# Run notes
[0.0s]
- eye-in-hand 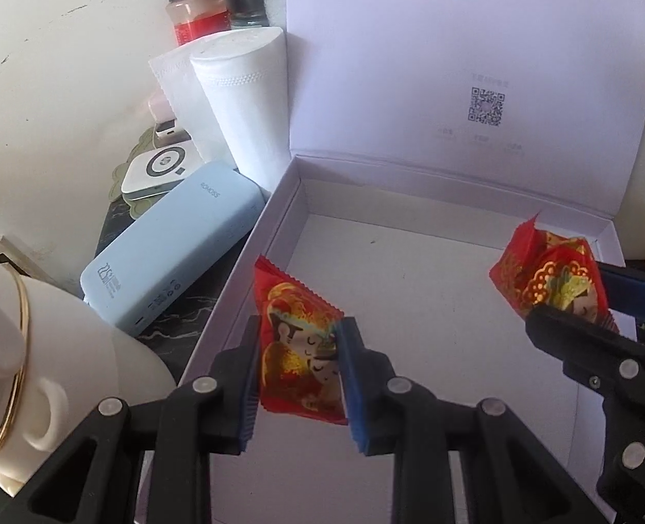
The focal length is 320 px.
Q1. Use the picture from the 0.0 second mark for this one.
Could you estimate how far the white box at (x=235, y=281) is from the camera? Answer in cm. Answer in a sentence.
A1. The z-distance from the camera to the white box at (x=235, y=281) is 15 centimeters.

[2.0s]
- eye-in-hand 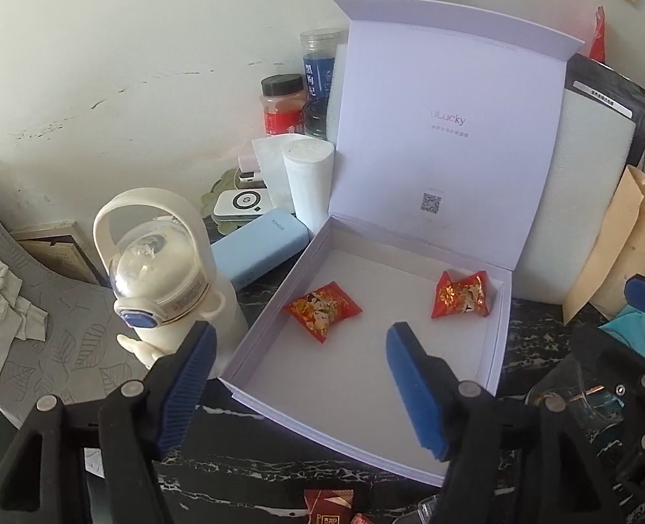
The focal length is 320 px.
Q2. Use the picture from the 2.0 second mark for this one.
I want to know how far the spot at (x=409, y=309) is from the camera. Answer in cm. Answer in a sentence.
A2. The spot at (x=409, y=309) appears at a camera distance of 34 centimeters.

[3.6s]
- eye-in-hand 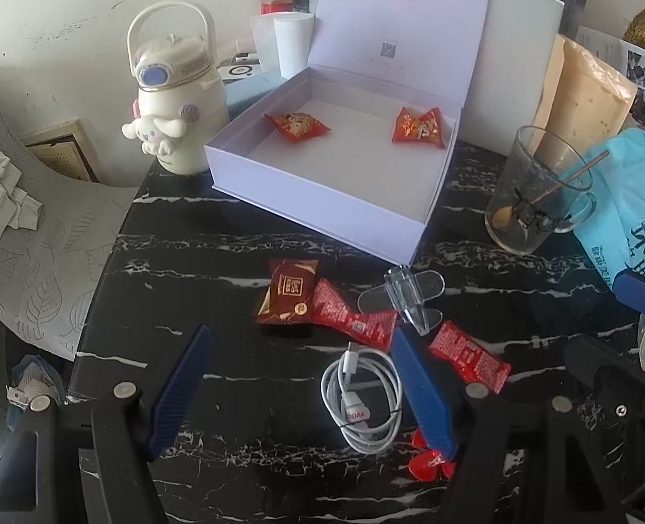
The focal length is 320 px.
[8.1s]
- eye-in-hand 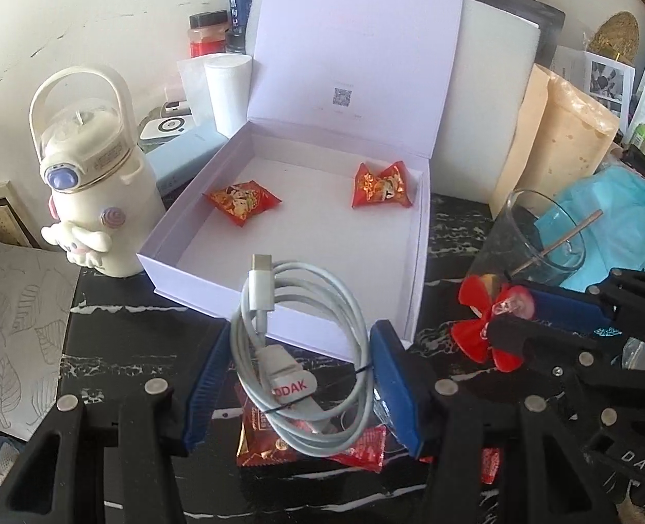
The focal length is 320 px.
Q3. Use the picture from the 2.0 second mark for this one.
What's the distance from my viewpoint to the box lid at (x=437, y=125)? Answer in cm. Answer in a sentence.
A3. The depth at the box lid at (x=437, y=125) is 27 centimeters.

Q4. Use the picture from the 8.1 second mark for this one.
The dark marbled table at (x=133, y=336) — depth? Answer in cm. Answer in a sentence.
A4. The dark marbled table at (x=133, y=336) is at a depth of 24 centimeters.

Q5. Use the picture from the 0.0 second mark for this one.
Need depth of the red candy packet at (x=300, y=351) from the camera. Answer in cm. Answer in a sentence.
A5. The red candy packet at (x=300, y=351) appears at a camera distance of 11 centimeters.

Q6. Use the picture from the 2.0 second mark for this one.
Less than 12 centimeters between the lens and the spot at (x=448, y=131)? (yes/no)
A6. No

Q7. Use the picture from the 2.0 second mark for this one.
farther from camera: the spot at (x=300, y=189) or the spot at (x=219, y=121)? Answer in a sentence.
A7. Given the spot at (x=300, y=189) and the spot at (x=219, y=121), the farther one from the lens is the spot at (x=219, y=121).

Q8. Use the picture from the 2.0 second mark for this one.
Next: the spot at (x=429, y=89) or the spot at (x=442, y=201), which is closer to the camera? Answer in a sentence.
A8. Between the spot at (x=429, y=89) and the spot at (x=442, y=201), the one closer to the camera is the spot at (x=429, y=89).

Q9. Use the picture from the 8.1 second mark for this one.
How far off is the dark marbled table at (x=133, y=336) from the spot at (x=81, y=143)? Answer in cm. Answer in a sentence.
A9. The distance of the spot at (x=81, y=143) from the dark marbled table at (x=133, y=336) is about 17 centimeters.

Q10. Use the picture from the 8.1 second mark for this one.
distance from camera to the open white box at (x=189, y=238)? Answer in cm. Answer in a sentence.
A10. Looking through the camera, the open white box at (x=189, y=238) is about 29 centimeters away.

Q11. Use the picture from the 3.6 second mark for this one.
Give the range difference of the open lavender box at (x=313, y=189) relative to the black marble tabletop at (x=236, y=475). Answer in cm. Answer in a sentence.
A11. With the black marble tabletop at (x=236, y=475) set to zero depth, the open lavender box at (x=313, y=189) sits at 7 centimeters.

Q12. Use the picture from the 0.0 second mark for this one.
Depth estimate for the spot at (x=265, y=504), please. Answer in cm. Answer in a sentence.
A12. The estimated depth of the spot at (x=265, y=504) from the camera is 13 centimeters.

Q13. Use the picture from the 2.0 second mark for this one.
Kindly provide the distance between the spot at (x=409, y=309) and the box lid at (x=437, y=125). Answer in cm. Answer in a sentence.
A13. The spot at (x=409, y=309) and the box lid at (x=437, y=125) sit about 20 centimeters from each other.

